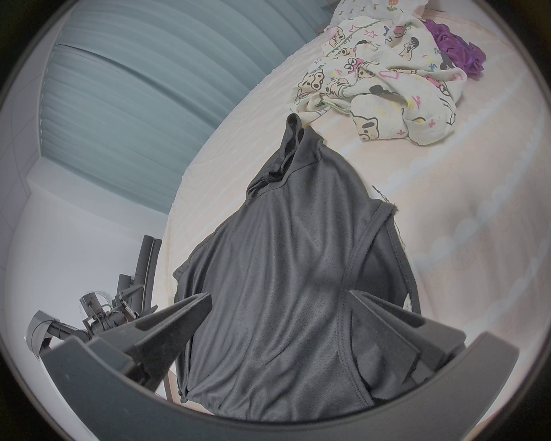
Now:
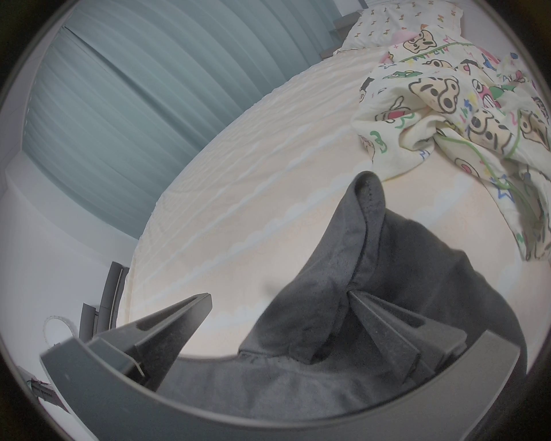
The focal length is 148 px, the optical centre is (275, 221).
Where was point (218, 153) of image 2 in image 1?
[231, 128]
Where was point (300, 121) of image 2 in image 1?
[279, 102]
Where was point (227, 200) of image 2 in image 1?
[238, 154]
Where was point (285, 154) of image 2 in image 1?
[267, 124]
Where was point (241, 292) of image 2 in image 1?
[242, 187]
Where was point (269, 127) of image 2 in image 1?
[263, 107]
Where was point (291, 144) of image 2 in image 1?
[271, 118]
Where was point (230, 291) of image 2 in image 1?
[237, 190]
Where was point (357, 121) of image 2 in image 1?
[286, 104]
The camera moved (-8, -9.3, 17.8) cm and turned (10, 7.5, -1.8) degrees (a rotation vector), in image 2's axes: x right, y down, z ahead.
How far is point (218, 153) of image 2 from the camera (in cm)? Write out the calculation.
Same point in image 1: (231, 128)
Lens distortion: too large to triangulate
Depth ≈ 49.7 cm
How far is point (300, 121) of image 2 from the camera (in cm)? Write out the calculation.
Same point in image 1: (279, 102)
Lens distortion: too large to triangulate
Depth ≈ 25.7 cm
